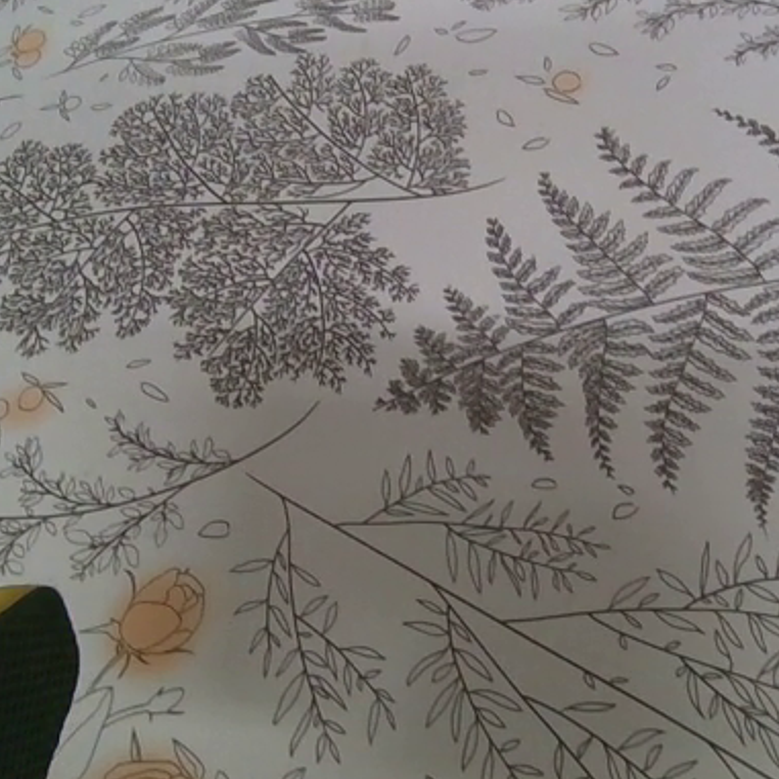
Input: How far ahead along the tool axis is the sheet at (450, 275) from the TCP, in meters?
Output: 0.110 meters
